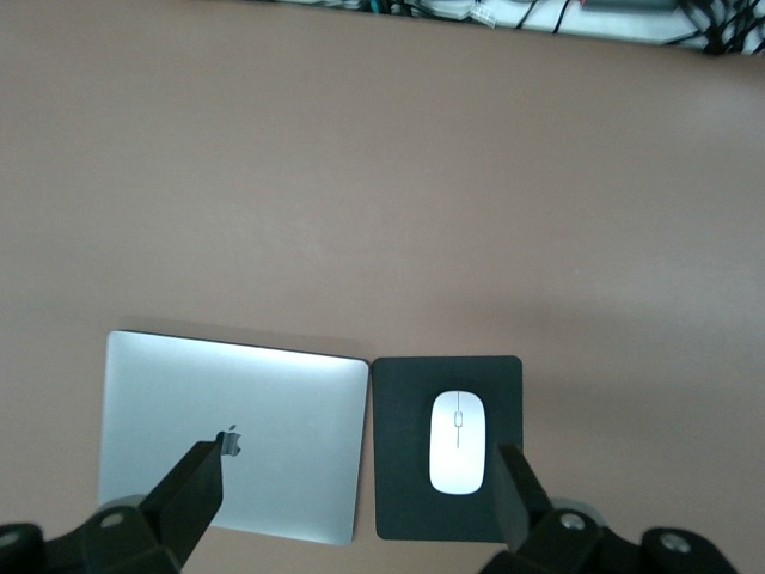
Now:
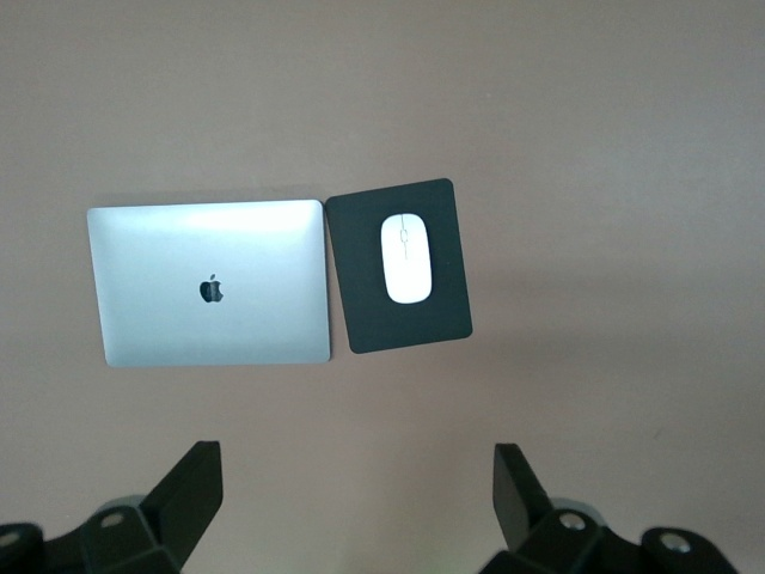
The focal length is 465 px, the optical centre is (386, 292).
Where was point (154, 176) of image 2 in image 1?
[188, 306]
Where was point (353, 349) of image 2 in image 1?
[379, 534]
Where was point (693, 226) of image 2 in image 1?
out of view
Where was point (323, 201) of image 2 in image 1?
[370, 361]
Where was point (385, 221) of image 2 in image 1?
[438, 397]
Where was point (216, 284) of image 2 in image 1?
[235, 436]
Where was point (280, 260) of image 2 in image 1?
[311, 421]
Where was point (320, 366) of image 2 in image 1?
[340, 548]
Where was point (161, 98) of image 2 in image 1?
[211, 225]
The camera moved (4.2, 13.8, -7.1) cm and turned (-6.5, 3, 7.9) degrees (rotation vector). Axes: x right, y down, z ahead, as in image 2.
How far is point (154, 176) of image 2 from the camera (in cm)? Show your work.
Same point in image 1: (188, 306)
Lens distortion: small
With the camera's turn undone = (188, 306) rotated by (6.5, -3, -7.9) degrees = (159, 283)
Parallax in y = 283 - 176 = 107 px
Pixels from centre = 283 - 292 = -9 px
Depth = (focal length * move down - pixels from centre * move ahead) / parallax = (465 * 13.8 - (-9) * (-7.1)) / 107 = (6417 - 63.9) / 107 = 6353.1 / 107 = 59.4 cm
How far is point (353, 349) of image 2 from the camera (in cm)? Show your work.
Same point in image 1: (379, 534)
Lens distortion: small
With the camera's turn undone = (379, 534) rotated by (6.5, -3, -7.9) degrees = (384, 471)
Parallax in y = 471 - 349 = 122 px
Pixels from centre = 471 - 292 = 179 px
Depth = (focal length * move down - pixels from centre * move ahead) / parallax = (465 * 13.8 - 179 * (-7.1)) / 122 = (6417 - (-1270.9)) / 122 = 7687.9 / 122 = 63.0 cm
